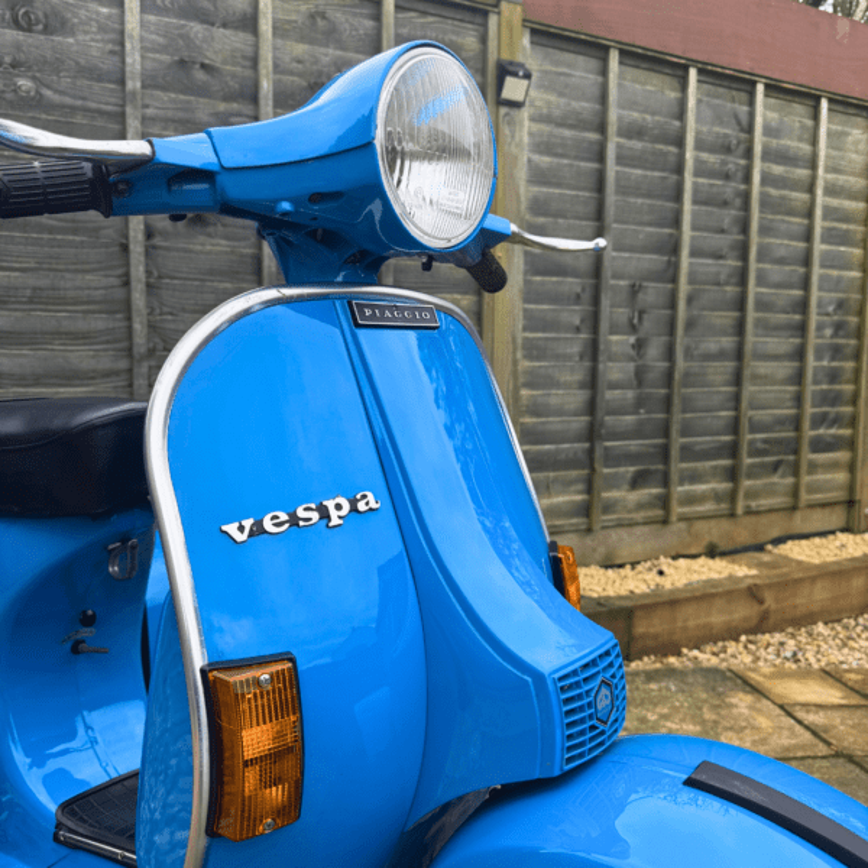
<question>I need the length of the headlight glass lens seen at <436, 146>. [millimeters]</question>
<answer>That's around 151 mm.</answer>
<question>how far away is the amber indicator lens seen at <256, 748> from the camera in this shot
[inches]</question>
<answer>The amber indicator lens seen at <256, 748> sits about 31.7 in away.</answer>
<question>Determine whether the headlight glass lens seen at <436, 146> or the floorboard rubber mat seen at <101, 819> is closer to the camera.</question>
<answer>That would be the headlight glass lens.</answer>
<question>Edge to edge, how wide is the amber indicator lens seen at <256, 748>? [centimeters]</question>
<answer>5.8 cm, roughly.</answer>
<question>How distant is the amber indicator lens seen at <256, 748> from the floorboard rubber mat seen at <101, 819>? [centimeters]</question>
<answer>Around 35.7 cm.</answer>
